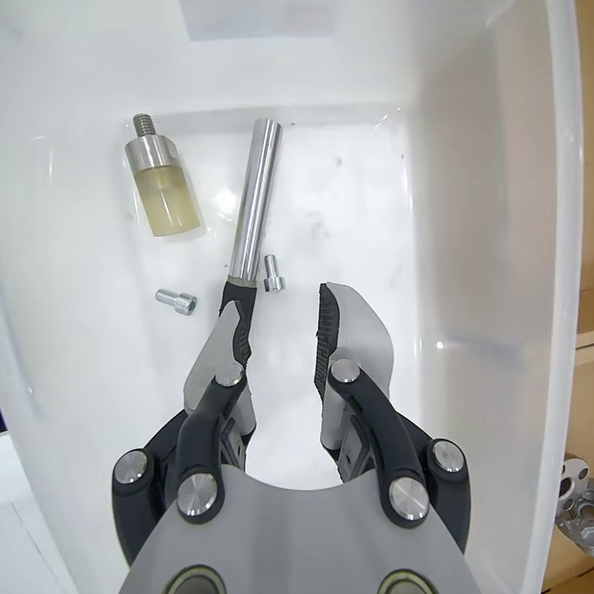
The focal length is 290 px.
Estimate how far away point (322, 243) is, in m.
0.182
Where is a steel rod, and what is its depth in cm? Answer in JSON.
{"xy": [256, 199], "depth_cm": 16.6}
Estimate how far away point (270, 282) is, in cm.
17.9
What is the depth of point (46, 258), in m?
0.156
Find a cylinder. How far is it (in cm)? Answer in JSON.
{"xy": [160, 182], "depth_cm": 14.4}
